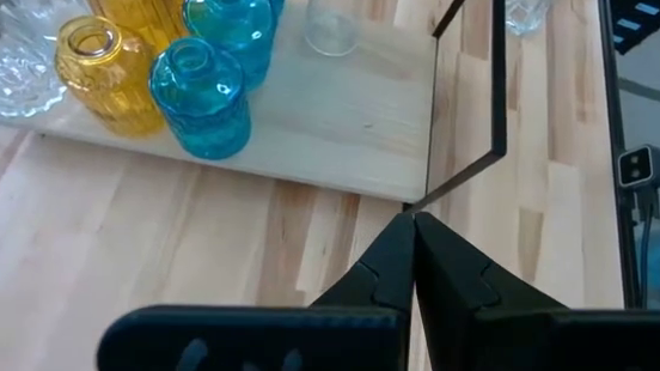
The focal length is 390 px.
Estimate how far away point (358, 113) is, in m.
0.387
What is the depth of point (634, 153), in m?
0.469
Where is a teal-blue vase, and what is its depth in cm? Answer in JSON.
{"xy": [196, 74], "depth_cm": 25.2}
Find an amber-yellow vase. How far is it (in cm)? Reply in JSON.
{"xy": [104, 54], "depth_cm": 24.9}
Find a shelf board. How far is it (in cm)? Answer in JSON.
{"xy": [340, 107], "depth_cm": 38.4}
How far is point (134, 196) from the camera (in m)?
0.351
